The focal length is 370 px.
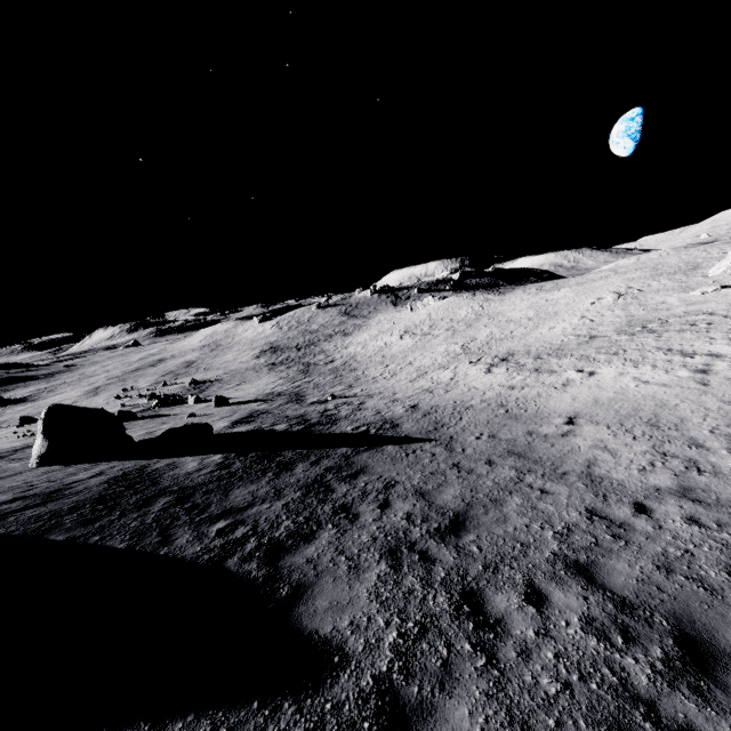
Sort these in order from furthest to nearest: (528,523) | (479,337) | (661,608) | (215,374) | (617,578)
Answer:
1. (215,374)
2. (479,337)
3. (528,523)
4. (617,578)
5. (661,608)

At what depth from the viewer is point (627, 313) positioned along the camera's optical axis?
3281 centimetres

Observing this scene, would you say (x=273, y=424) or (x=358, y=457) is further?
(x=273, y=424)

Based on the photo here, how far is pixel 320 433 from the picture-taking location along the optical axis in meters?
16.8

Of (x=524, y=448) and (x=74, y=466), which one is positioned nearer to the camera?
(x=524, y=448)

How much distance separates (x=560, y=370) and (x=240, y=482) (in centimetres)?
1980

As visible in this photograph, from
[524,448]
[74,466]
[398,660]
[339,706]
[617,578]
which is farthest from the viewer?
[74,466]

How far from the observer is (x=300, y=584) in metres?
6.61

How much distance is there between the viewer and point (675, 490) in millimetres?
8672

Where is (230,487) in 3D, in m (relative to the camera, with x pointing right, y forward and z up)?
(-4.14, 11.17, -3.72)

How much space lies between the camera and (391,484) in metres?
10.6

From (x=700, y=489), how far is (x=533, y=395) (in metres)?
10.5

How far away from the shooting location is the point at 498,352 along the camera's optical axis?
116 feet

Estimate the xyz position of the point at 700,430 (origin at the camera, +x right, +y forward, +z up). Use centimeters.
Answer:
(1048, 1143, -202)

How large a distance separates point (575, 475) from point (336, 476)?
6.85 m

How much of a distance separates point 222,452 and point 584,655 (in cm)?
1333

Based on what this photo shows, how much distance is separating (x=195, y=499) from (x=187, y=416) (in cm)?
1968

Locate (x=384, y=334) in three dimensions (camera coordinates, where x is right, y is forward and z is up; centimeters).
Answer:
(356, 6912, 594)

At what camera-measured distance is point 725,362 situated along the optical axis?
1627cm

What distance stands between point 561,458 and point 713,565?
5067mm

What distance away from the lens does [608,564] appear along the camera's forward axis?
6.55 meters

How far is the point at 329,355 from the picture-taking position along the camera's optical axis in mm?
61938
